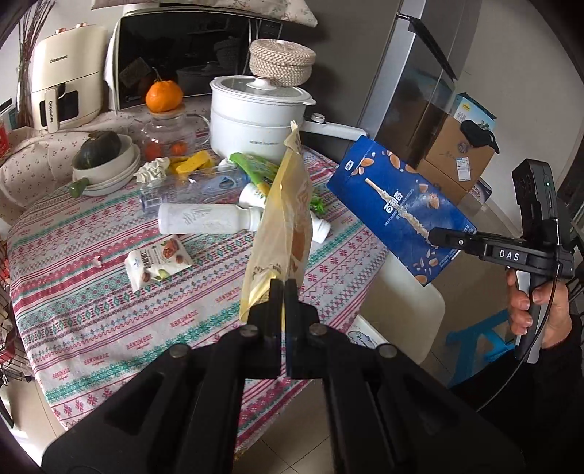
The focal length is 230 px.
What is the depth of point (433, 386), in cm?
4.5
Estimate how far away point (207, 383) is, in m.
0.052
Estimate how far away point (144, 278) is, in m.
0.255
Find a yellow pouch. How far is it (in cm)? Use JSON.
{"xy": [285, 222], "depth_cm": 13.5}
